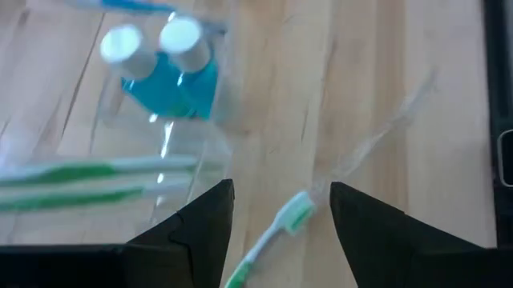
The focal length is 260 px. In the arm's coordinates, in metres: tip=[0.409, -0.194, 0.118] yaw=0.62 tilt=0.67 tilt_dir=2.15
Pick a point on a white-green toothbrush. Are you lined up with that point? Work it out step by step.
White-green toothbrush: pixel (285, 224)
Spot straight below the gripper: (268, 210)
Error right in the picture: about 0.013 m
Error up in the picture: about -0.011 m
Picture right, in the arm's axes = (cos(yaw), sin(yaw)) = (cos(0.62), sin(0.62)) = (0.814, 0.581)
Picture up, in the arm's axes = (-sin(yaw), cos(yaw)) = (-0.581, 0.814)
Move = error right * picture right + error up * picture up = 0.013 * (0.814, 0.581) + (-0.011) * (-0.581, 0.814) = (0.017, -0.001) m
New position = tip + move = (0.409, -0.194) + (0.017, -0.001) = (0.426, -0.195) m
Distance to move = sqrt(0.017^2 + (-0.001)^2) = 0.017 m
Lined up (within 0.02 m)? 0.017 < 0.02, so yes
